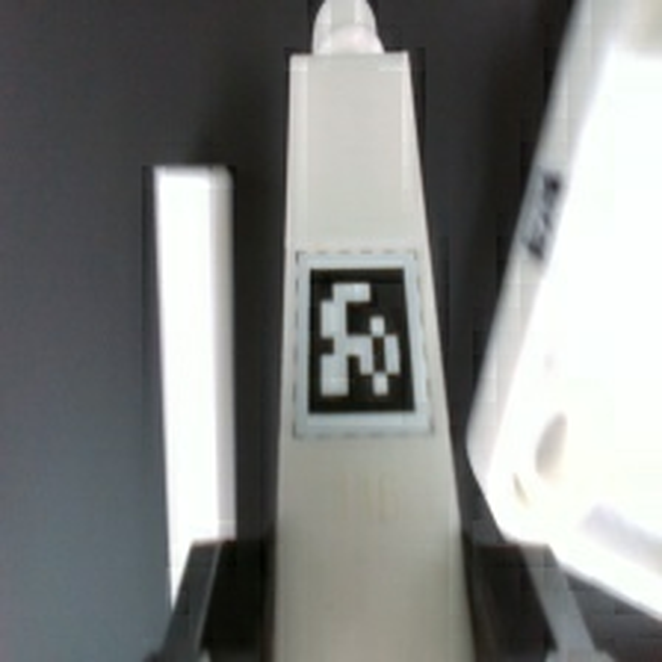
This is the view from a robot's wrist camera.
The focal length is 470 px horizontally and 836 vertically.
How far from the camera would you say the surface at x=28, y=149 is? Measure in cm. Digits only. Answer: 20.4
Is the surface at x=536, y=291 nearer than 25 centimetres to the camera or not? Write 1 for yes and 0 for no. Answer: 1
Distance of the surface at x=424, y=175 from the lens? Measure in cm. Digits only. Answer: 20.5
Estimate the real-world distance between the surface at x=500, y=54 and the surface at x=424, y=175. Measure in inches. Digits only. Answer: 1.7
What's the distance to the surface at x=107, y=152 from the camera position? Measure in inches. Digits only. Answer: 8.0
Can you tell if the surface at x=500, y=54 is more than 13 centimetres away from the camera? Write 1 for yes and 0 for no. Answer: 1
